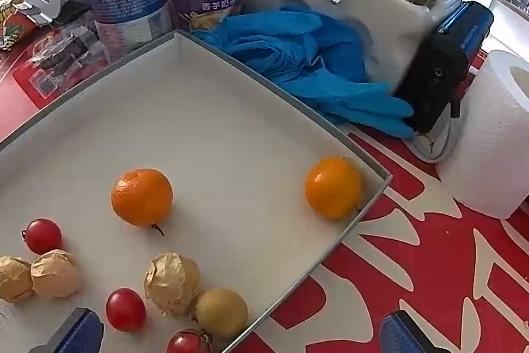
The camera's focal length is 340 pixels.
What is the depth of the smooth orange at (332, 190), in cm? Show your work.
Real size ≈ 3.5 cm
Opposite edges: (313, 209), (355, 168)
Apparent size = √((355 - 313)² + (209 - 168)²) = 59 px
Distance from the camera = focal length · real size / apparent size = 340 · 3.5 / 59 = 20.2 cm
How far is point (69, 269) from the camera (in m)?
0.173
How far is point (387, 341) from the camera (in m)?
0.103
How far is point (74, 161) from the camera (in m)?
0.227
